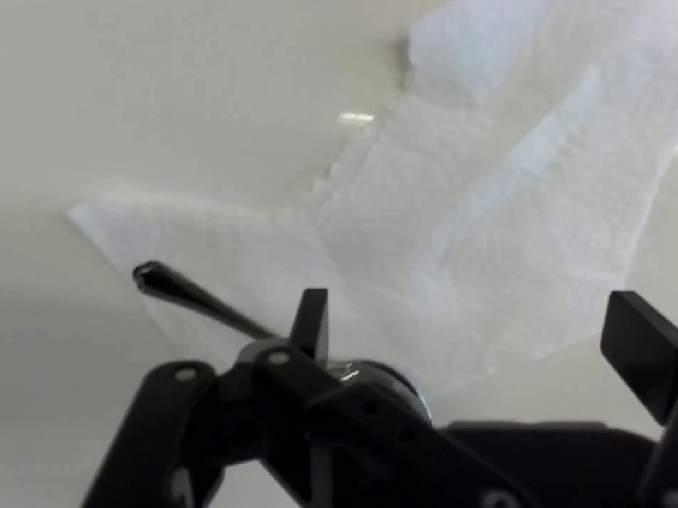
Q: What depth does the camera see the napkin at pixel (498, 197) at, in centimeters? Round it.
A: 24
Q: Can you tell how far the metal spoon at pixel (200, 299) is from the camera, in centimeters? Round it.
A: 27
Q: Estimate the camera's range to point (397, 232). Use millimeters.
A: 251
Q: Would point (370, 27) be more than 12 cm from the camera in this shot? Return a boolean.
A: true
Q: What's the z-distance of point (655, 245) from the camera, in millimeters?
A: 244
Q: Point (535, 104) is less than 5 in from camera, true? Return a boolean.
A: false
